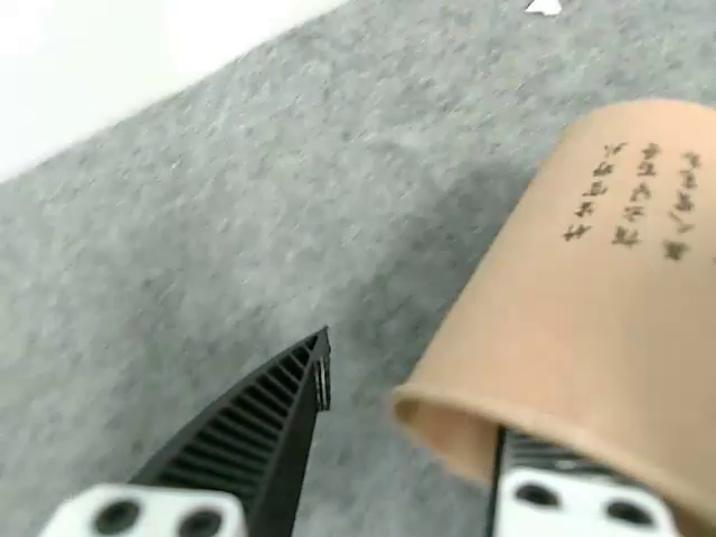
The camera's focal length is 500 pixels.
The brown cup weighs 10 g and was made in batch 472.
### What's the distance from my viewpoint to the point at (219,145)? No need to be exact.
About 20 cm

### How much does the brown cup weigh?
The brown cup weighs 10 g.

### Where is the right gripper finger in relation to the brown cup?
The right gripper finger is inside the mouth of the cup.

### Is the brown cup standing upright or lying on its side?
The brown cup is lying on its side.

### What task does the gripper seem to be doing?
Picking up a cup

